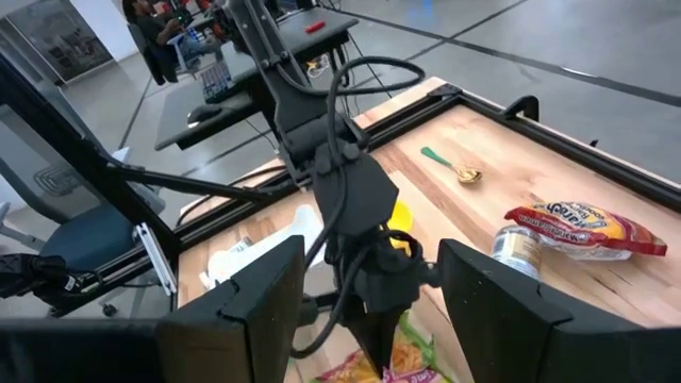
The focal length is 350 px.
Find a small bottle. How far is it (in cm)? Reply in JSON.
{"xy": [516, 250], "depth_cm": 42.1}
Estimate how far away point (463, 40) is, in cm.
315.1
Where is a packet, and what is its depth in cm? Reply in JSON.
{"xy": [590, 233], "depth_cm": 38.4}
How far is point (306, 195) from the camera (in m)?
0.751
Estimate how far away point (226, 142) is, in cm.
313.7
